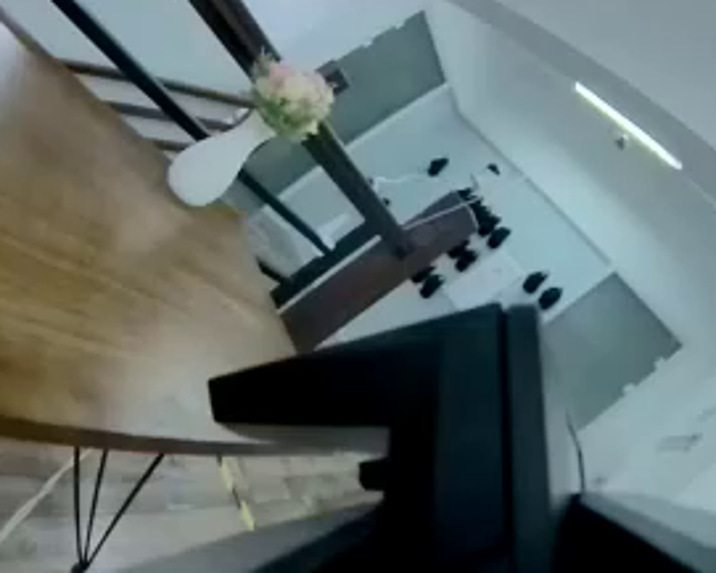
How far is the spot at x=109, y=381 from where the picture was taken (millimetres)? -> 427
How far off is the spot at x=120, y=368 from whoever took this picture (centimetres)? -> 45.5
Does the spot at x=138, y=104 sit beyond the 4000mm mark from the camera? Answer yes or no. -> no
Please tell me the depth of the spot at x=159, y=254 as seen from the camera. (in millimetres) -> 688
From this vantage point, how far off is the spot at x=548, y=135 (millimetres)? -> 3919
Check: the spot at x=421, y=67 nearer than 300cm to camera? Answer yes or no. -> no
